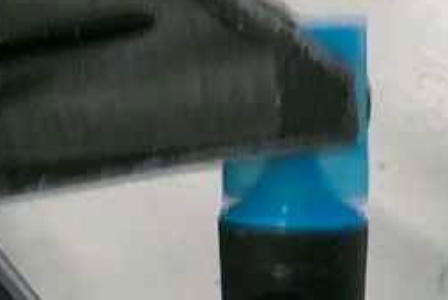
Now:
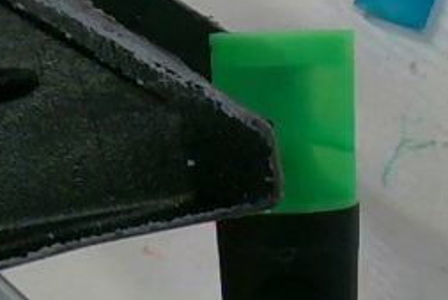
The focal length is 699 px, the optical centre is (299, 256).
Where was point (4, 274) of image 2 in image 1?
out of view
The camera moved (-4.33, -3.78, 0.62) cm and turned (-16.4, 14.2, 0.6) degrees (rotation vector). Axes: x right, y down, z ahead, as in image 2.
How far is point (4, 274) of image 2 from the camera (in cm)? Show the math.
In image 1: out of view, so can't triangulate
Depth: about 31.2 cm
